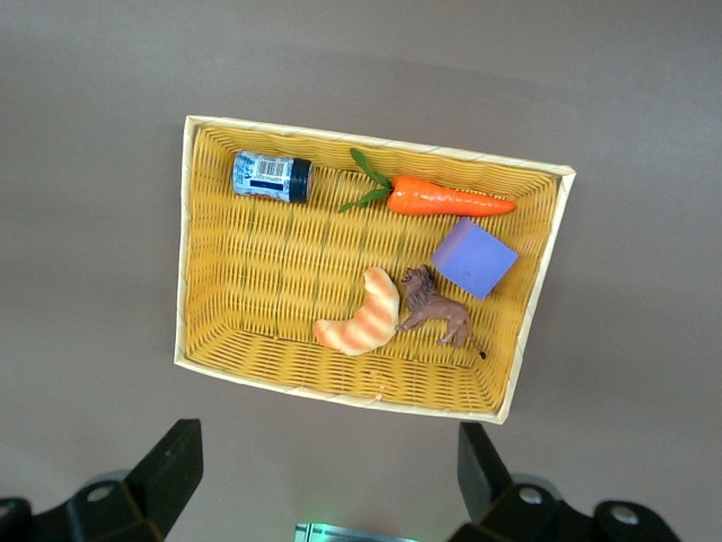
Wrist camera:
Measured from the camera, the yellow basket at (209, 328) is 531mm away.
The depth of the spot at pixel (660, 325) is 527mm.
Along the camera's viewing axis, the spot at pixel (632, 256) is 509mm out.
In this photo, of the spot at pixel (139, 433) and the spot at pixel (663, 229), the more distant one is the spot at pixel (139, 433).
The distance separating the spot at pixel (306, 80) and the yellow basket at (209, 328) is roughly 309mm.
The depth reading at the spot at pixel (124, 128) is 499mm.
